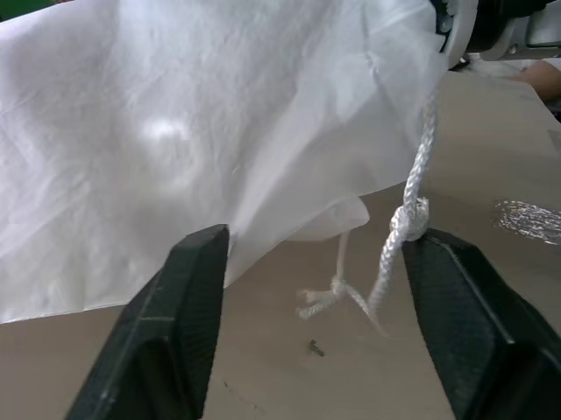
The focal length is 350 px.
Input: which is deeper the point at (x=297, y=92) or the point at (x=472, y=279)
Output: The point at (x=297, y=92)
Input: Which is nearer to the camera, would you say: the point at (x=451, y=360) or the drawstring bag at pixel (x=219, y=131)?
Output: The point at (x=451, y=360)
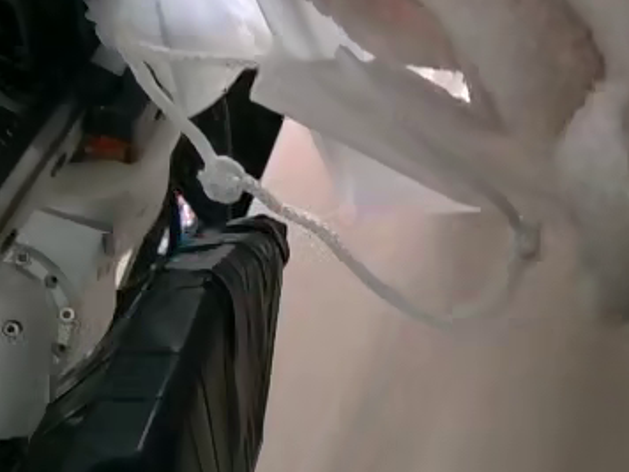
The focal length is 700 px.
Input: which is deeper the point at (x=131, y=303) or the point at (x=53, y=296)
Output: The point at (x=53, y=296)
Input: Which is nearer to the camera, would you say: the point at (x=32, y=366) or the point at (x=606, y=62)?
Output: The point at (x=606, y=62)
